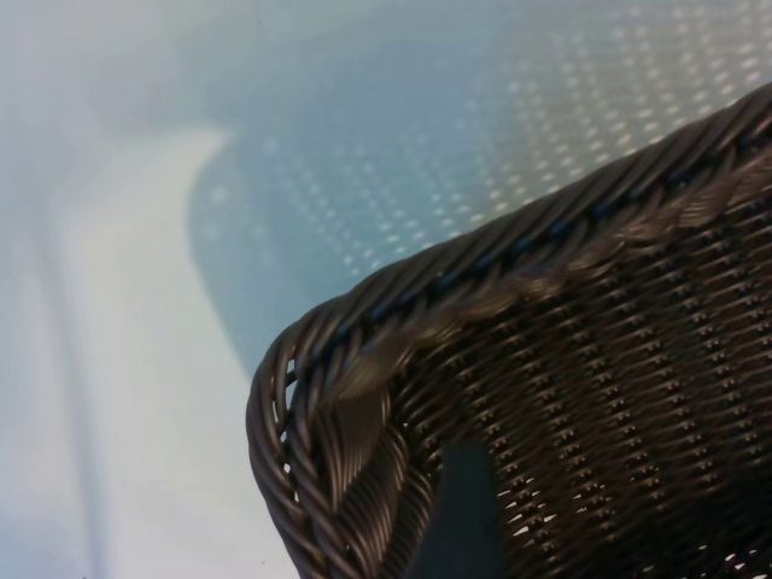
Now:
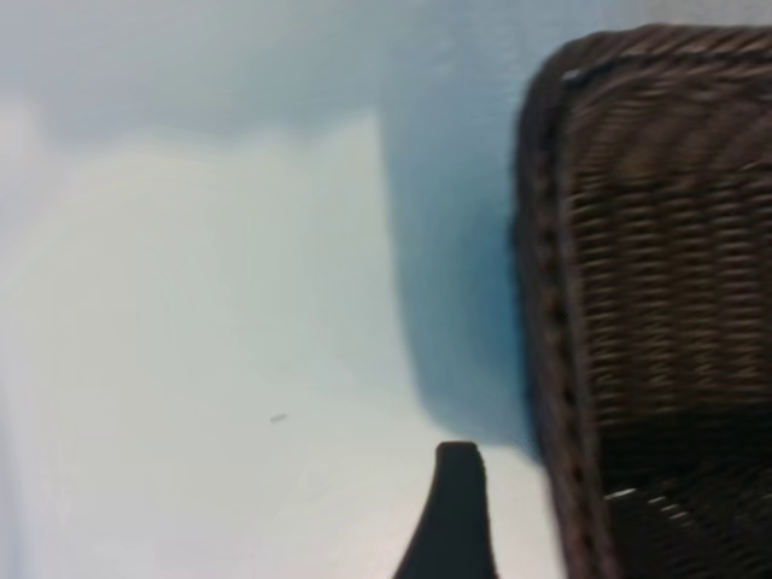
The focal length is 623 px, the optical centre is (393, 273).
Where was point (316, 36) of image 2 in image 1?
out of view
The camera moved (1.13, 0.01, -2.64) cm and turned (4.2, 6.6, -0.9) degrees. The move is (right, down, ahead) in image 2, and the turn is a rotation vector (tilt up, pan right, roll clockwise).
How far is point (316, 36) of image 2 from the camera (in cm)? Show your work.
In image 1: out of view, so can't triangulate
Depth by eye ≈ 36.0 cm
